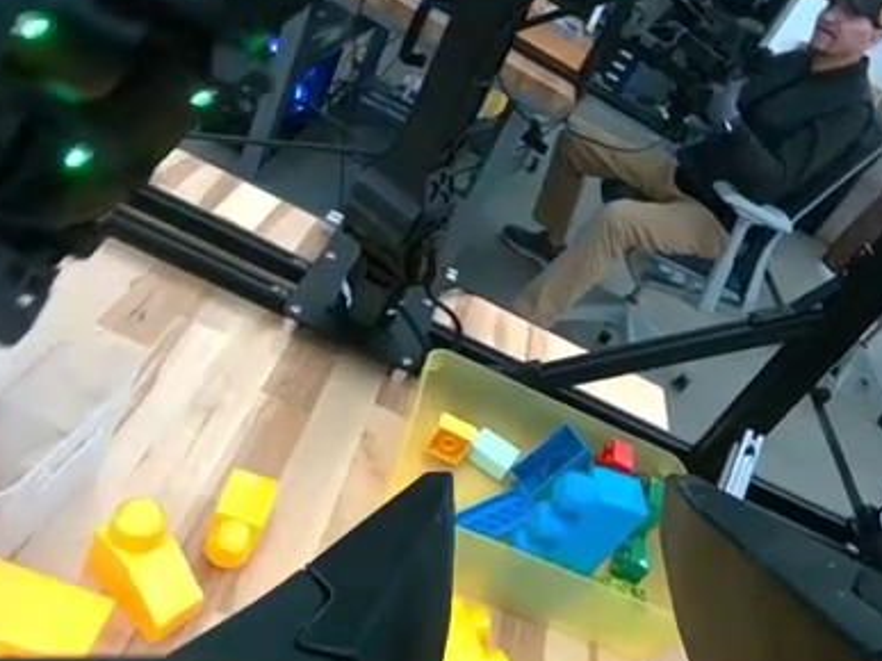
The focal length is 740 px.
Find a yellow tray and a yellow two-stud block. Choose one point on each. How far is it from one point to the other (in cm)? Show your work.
Yellow tray: pixel (507, 580), depth ≈ 51.6 cm
Yellow two-stud block: pixel (249, 491), depth ≈ 47.4 cm
Gap in the image plane ≈ 18.0 cm
Depth gap = 51.6 − 47.4 = 4.2 cm
Total distance = √(gap in the image plane² + depth gap²) = √(18.0² + 4.2²) = 18.5 cm
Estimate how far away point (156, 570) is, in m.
0.404
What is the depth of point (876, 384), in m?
3.578
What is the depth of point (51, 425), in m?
0.479
